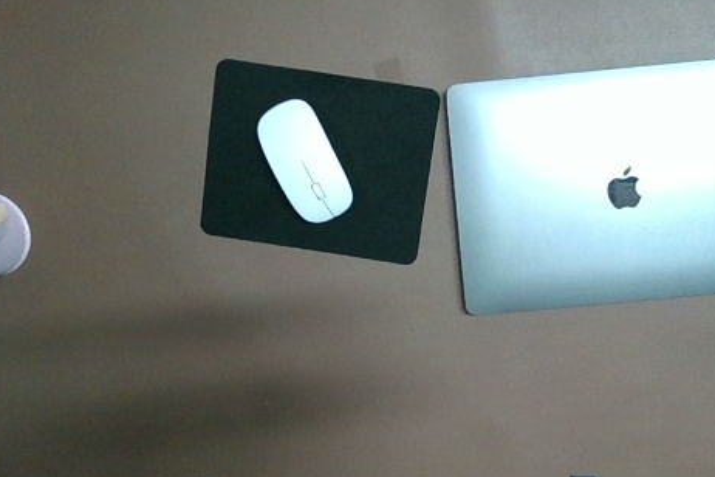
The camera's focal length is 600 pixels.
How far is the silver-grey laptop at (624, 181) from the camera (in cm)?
54.5
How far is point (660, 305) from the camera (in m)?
0.563
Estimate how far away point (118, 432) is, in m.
0.590
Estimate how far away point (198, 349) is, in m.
0.577
